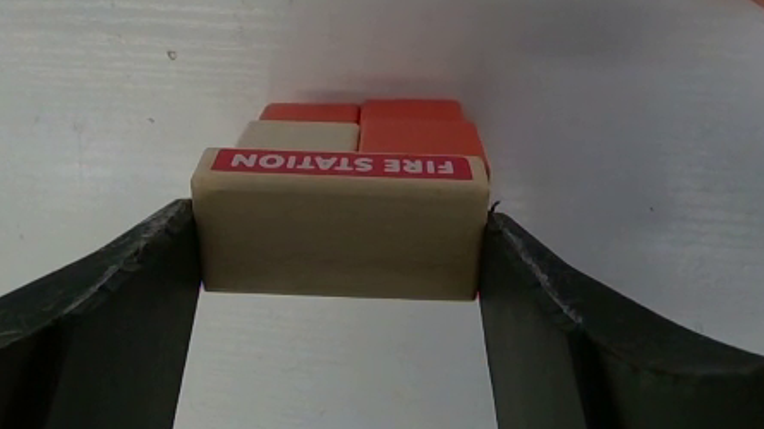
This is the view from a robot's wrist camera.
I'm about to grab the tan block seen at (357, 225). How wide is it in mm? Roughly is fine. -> 30 millimeters.
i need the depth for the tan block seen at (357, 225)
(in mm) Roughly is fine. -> 137 millimeters.
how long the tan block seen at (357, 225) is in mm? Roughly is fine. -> 58 millimeters.
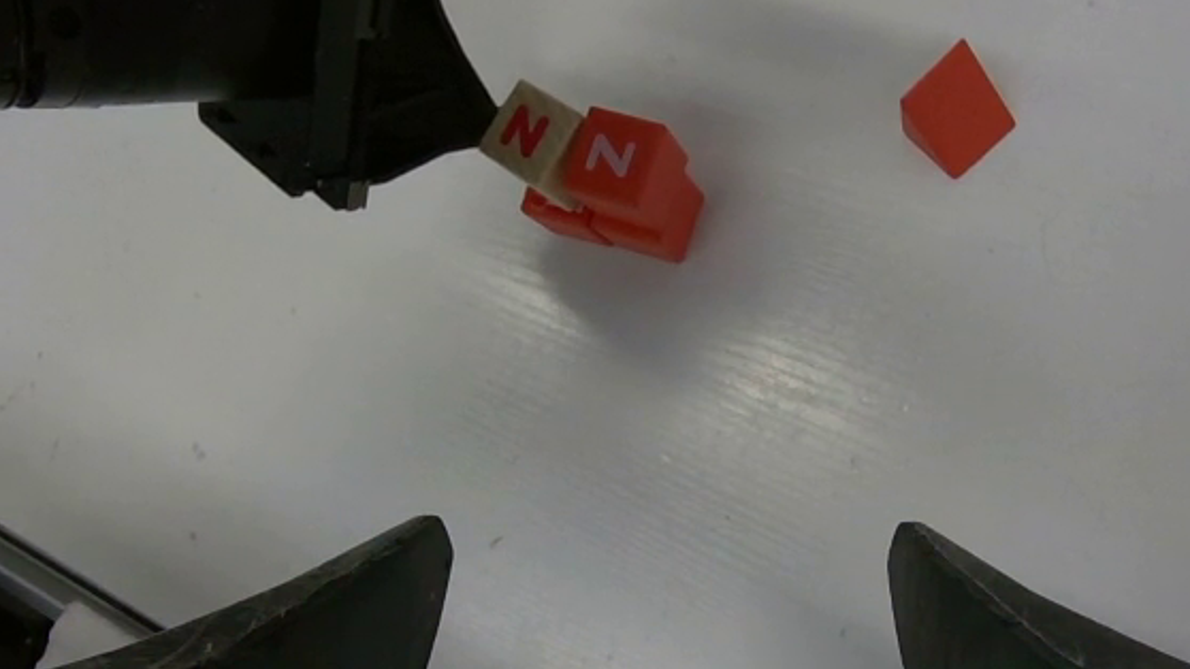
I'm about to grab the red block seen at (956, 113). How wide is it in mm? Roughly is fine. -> 36 millimeters.
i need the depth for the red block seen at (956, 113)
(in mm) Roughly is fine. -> 293 millimeters.
